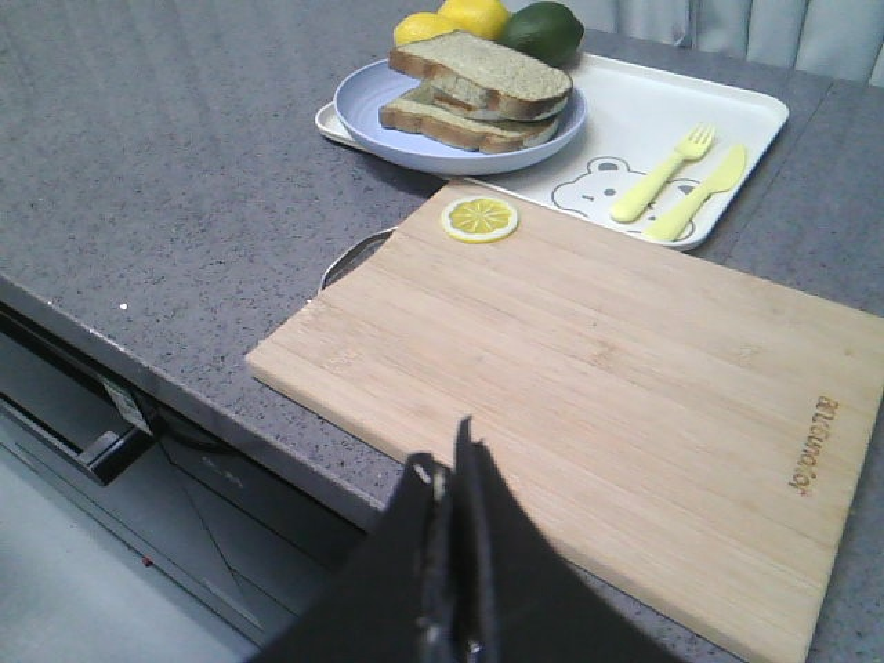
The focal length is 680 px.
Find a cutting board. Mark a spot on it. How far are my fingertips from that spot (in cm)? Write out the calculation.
Where the fingertips would meet: at (455, 502), depth ~ 11.7 cm
Cutting board: at (580, 358), depth ~ 40.8 cm
Ahead = object depth - fingertip depth = 40.8 - 11.7 = 29.1 cm
Right of the fingertips ~ 8.3 cm
Down from the fingertips ~ -0.6 cm
Total distance = sqrt(ahead**2 + right**2 + down**2) = sqrt(29.1**2 + 8.3**2 + (-0.6)**2) = 30.3 cm
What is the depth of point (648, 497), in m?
0.34
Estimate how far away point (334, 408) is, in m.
0.39
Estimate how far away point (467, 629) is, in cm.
9.7
